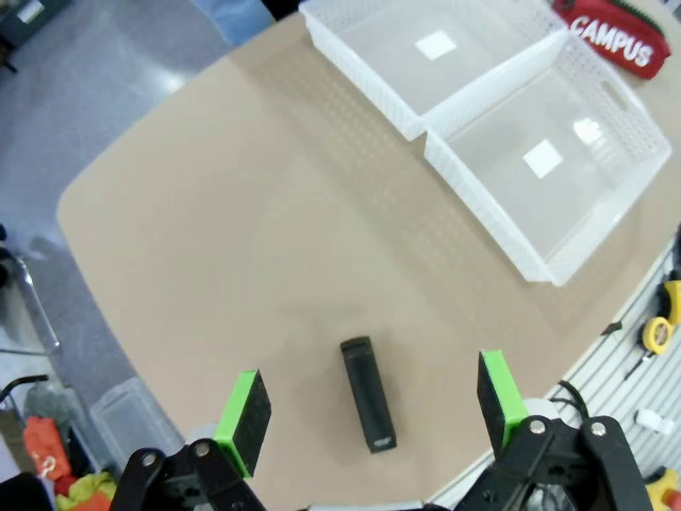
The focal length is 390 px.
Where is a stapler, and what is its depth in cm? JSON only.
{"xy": [368, 396], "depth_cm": 36.0}
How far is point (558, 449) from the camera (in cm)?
8.4
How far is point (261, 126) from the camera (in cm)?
44.4
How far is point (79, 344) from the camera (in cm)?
127.5
